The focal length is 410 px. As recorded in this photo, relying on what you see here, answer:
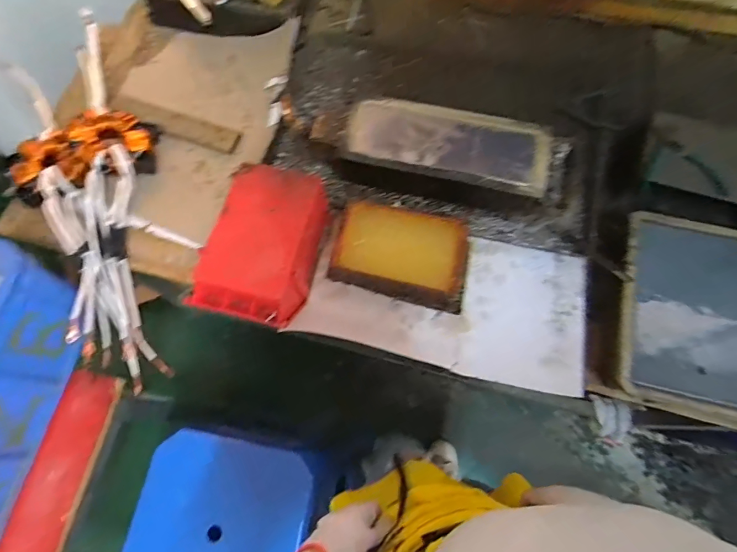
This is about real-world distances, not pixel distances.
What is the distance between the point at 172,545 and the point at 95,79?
0.880 m

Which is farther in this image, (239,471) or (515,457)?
(515,457)

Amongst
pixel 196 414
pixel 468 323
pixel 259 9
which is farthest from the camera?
pixel 196 414

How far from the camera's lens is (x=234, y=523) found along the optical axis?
693 millimetres

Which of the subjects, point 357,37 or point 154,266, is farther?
point 357,37

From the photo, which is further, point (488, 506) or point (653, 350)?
point (653, 350)

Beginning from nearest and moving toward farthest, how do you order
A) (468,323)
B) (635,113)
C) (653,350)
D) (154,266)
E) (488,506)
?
(488,506) → (468,323) → (154,266) → (635,113) → (653,350)

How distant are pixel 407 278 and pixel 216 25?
670mm

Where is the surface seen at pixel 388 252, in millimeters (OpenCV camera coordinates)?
(33, -38, 664)

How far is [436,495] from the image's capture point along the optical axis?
573mm

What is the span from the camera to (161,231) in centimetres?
76.3

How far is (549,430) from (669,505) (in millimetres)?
460

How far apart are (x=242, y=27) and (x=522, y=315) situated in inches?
31.31

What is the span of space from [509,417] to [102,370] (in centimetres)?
120.7

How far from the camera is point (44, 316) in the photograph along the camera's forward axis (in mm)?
677

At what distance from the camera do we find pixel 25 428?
2.212 ft

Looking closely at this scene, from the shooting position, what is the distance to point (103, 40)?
3.102ft

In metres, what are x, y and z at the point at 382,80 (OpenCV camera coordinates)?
(0.028, -0.409, 0.850)

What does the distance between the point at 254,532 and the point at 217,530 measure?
0.062 metres

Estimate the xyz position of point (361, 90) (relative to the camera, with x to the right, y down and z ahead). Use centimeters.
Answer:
(-1.5, -39.5, 86.5)

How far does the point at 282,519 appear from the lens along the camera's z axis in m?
0.688

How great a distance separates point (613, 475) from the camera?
4.632ft

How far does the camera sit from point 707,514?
141.2 centimetres
